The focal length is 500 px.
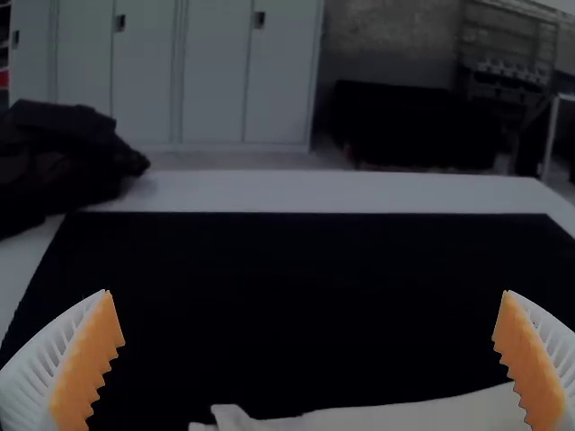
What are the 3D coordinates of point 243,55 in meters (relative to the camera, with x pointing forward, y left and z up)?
(3.209, 0.478, 1.164)

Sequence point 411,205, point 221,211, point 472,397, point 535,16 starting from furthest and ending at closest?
point 535,16 → point 411,205 → point 221,211 → point 472,397

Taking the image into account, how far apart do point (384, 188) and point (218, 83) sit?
8.264ft

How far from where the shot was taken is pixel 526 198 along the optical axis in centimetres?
111.0

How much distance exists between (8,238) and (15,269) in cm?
12.0

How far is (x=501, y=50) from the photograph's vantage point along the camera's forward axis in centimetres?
380.8

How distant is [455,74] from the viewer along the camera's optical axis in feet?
13.031

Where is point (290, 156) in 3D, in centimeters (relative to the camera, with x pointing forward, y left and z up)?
(350.1, 16.2, 48.0)

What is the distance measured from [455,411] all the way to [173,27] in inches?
126.77

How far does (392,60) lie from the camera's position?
12.666ft

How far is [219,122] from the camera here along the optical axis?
3.380 meters

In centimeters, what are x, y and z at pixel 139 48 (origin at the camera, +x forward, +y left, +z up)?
(307.2, 121.6, 122.9)

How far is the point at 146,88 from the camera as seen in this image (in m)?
3.202

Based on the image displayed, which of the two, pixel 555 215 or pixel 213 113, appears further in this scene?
pixel 213 113

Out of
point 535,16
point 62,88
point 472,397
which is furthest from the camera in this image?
point 535,16

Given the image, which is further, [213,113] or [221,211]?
[213,113]

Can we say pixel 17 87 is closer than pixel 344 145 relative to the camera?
Yes

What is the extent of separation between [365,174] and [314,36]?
241.5 cm

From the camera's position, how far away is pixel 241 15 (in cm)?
308.4

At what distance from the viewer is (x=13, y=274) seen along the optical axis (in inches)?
24.29

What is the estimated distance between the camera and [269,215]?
33.95 inches

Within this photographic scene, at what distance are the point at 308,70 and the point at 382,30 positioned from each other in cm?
88.5

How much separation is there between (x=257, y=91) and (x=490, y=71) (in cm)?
199.2
